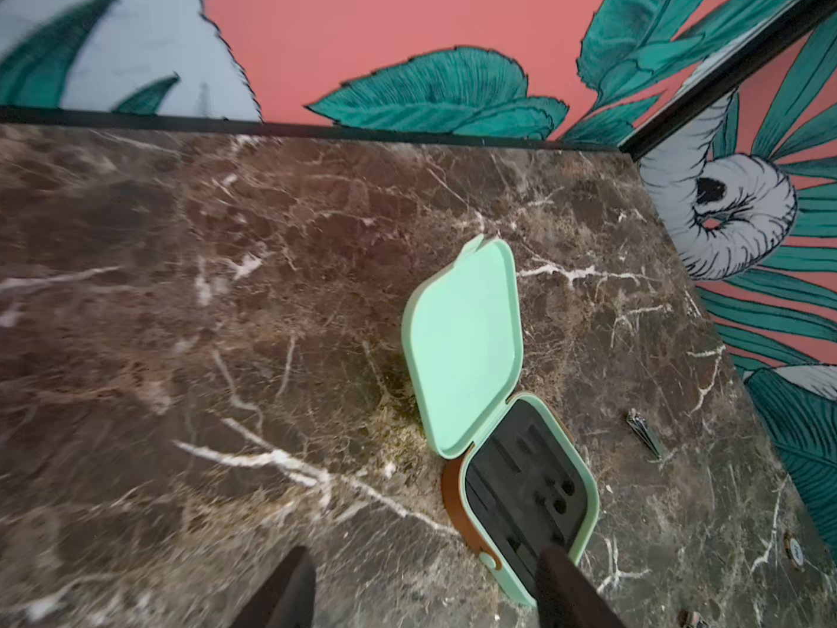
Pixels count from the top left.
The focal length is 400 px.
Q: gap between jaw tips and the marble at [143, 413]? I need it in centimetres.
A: 16.0 centimetres
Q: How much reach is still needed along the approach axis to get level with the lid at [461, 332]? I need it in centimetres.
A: 14.5 centimetres
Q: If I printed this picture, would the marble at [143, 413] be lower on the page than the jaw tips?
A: no
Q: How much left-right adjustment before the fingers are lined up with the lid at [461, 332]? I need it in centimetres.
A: right 2.3 centimetres
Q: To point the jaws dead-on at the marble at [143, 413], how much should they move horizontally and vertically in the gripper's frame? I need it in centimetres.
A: left 13.0 centimetres / down 2.4 centimetres
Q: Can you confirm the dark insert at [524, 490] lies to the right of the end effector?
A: yes
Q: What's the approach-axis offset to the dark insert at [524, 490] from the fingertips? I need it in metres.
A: 0.141 metres
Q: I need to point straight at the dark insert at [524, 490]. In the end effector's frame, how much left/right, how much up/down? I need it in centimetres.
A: right 7.2 centimetres / down 12.4 centimetres
